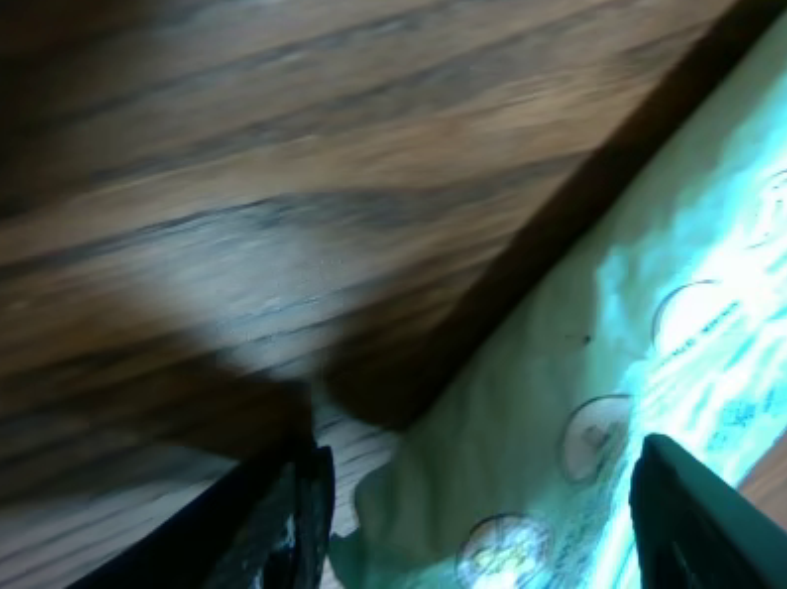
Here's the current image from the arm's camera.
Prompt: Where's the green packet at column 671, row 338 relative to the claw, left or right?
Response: right

